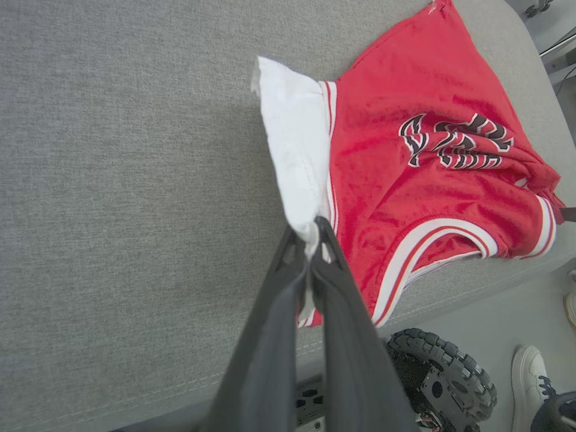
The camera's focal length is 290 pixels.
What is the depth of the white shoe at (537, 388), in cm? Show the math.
Physical span ≈ 10.5 cm
Edges: (512, 388), (553, 388)
Span in the image = 553 − 512 = 41 px
Depth = focal length × physical span / span in the image = 290 × 10.5 / 41 = 74.3 cm
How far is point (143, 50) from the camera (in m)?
0.176
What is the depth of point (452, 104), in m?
0.273
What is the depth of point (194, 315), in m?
0.173
